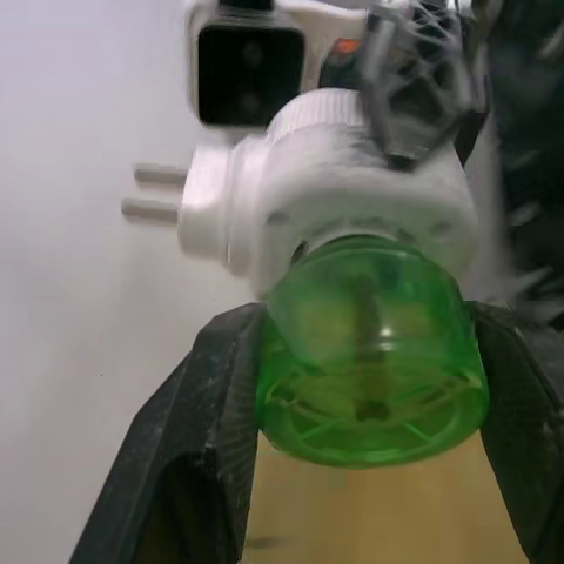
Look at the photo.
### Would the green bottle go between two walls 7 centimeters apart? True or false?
True

